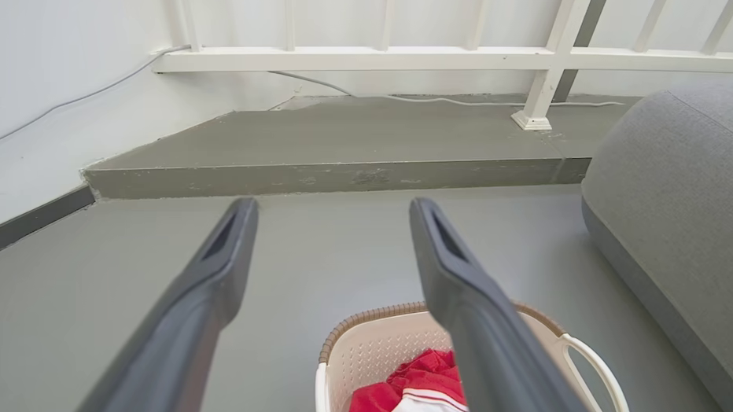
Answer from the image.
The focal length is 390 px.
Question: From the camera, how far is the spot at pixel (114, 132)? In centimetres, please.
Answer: ~68.1 cm

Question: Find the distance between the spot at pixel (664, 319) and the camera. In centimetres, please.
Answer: ~56.5 cm

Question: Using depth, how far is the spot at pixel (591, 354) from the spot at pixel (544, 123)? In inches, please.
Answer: ~25.2 in

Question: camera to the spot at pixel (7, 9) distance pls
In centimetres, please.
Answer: ~46.1 cm

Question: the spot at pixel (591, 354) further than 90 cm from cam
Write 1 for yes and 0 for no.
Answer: 0

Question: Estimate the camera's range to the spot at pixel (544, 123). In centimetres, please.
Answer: ~93.0 cm

